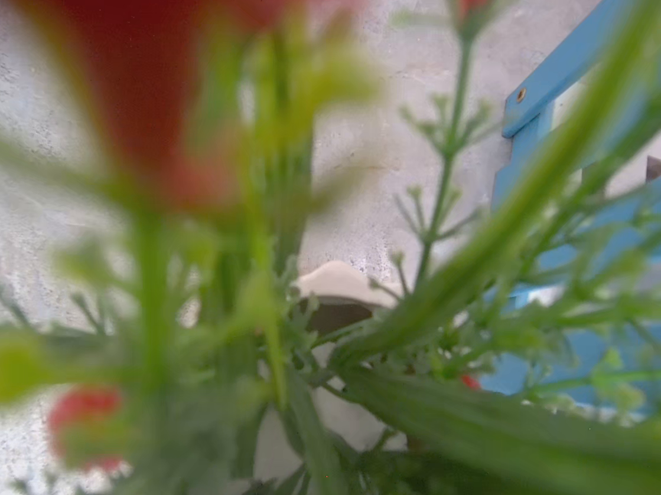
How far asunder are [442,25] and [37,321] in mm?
222

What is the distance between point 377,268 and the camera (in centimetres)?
17.7

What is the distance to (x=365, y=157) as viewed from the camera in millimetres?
187

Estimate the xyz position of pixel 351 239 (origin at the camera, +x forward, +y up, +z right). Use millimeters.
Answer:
(177, 3, 9)

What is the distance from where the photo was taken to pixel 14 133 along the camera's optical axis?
0.17 m

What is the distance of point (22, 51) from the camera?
0.17m

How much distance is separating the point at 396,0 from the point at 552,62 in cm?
8.2

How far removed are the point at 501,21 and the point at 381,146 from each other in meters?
0.10

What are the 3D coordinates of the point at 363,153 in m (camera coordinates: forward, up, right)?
(0.187, 0.040, 0.015)

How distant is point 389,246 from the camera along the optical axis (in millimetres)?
179

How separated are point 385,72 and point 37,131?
0.15m

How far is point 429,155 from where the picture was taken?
0.630ft

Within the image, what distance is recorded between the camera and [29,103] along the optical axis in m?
0.17

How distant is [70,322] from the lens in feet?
0.51

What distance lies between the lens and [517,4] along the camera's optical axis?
0.22 metres

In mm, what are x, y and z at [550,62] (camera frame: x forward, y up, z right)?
(176, 75, 96)

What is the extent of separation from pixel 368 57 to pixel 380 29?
17 mm
